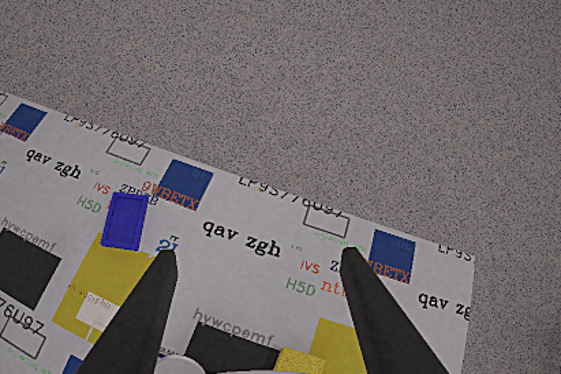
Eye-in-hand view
I'd like the distance from the camera to point (187, 283). Use centimeters. Just the number.
57.4
How much left-right adjustment before the fingers are lined up with point (187, 283)? Use centimeters.
left: 10.4
How far does the hand have to reach forward to get level with point (280, 313)? Use centimeters. Just the number.
28.6
How far ahead, along the approach direction, is point (269, 352) from the gripper fingers? Use centimeters. Just the number.
23.6
Where is point (280, 313) left-right relative to the gripper fingers, and how far? Use centimeters.
right: 3.4
How far do I shift left or right to line up with point (269, 352)? Use centimeters.
right: 1.7
